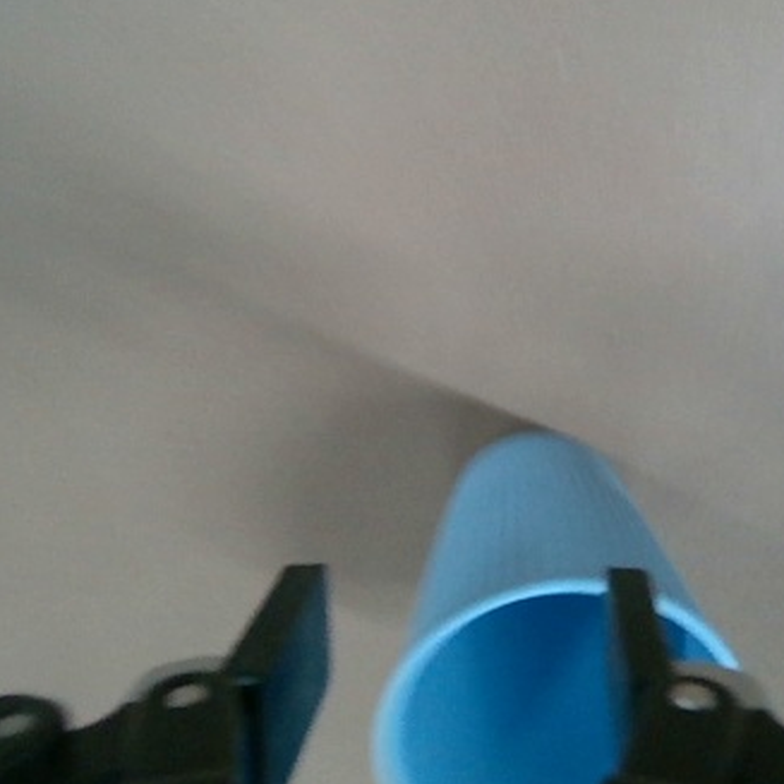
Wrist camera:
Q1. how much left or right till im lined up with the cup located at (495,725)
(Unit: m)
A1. Roughly 0.004 meters to the right.

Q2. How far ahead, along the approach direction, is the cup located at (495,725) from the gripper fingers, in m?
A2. 0.071 meters or so.

